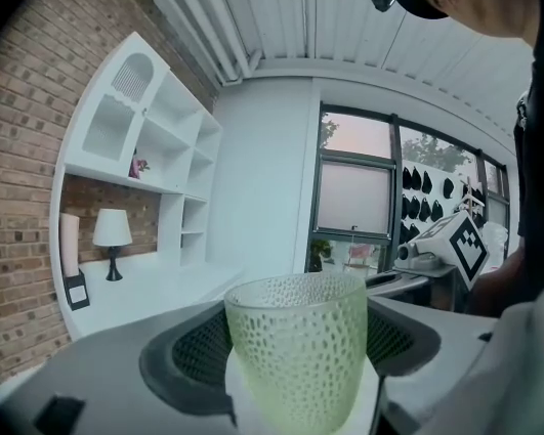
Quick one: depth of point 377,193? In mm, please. about 1412 millimetres
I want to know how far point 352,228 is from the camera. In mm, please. about 1445 millimetres
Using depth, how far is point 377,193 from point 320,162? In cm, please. about 70.7 centimetres
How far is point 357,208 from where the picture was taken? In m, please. about 1.450 metres
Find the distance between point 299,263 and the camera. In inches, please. about 48.4 inches
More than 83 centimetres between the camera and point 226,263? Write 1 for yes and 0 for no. 1
